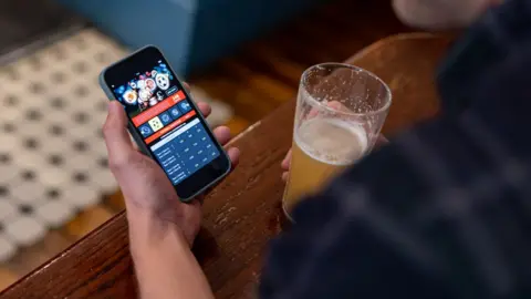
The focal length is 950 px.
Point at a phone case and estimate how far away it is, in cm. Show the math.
Position in the image: (138, 135)
Opposite edges: (113, 63), (216, 183)
Apparent span = √((216 - 113)² + (183 - 63)²) = 158 px
Physical span ≈ 13.3 cm
Distance = focal length · physical span / apparent span = 950 · 13.3 / 158 = 80.0 cm
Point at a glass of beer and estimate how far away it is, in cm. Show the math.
Position in the image: (333, 125)
Opposite edges: (287, 216), (362, 69)
Apparent span = √((362 - 287)² + (216 - 69)²) = 165 px
Physical span ≈ 13.7 cm
Distance = focal length · physical span / apparent span = 950 · 13.7 / 165 = 78.9 cm
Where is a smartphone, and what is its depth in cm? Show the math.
Position in the image: (166, 121)
Opposite edges: (124, 59), (209, 186)
Apparent span = √((209 - 124)² + (186 - 59)²) = 153 px
Physical span ≈ 13.1 cm
Distance = focal length · physical span / apparent span = 950 · 13.1 / 153 = 81.3 cm
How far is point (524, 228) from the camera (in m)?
0.469
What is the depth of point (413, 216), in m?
0.476
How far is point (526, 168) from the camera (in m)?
0.468
